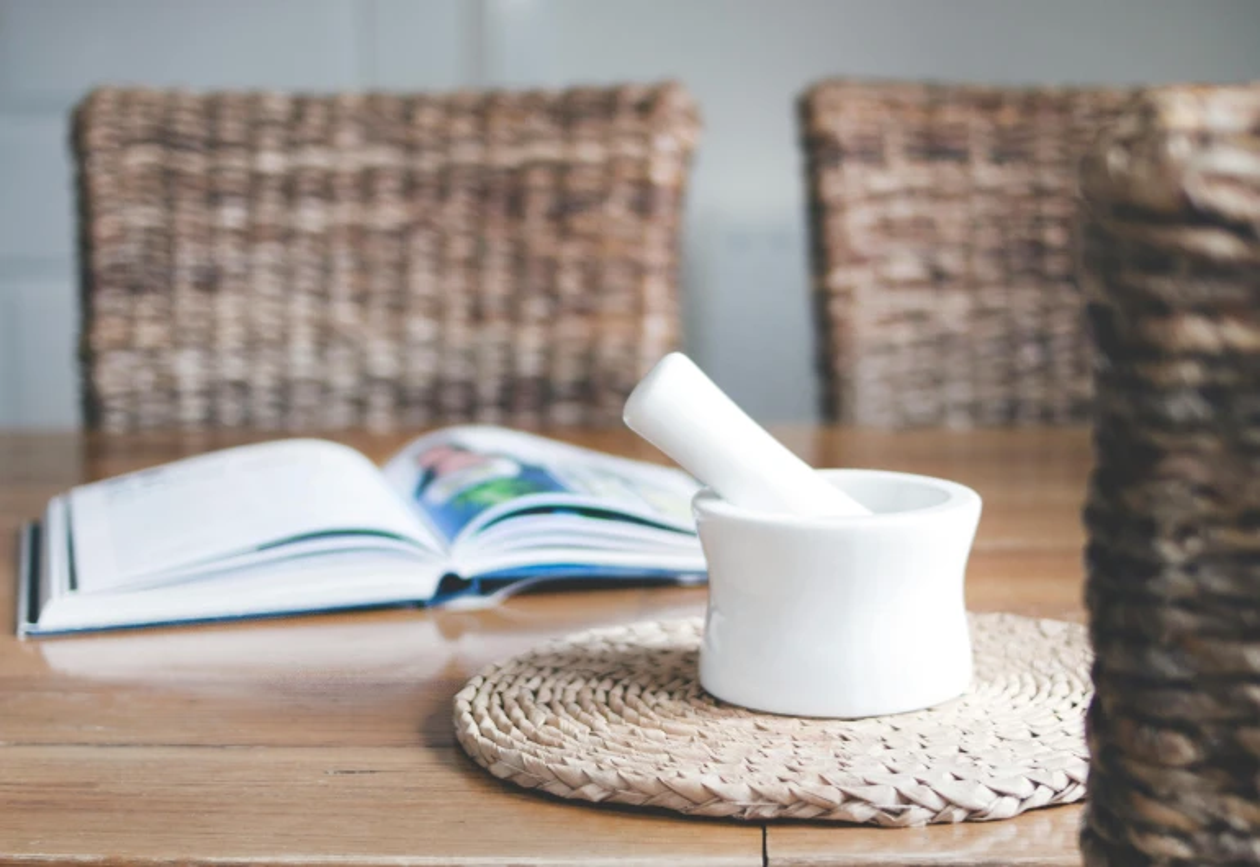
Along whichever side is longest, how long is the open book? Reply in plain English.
The longest visible dimension of the open book is 0.399m.
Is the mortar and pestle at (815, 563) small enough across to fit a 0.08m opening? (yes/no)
no
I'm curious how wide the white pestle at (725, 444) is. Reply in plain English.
For the white pestle at (725, 444), the width is 0.038m.
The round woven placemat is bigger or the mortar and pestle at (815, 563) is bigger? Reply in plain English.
In actual size, the bigger of the mortar and pestle at (815, 563) and the round woven placemat is the round woven placemat.
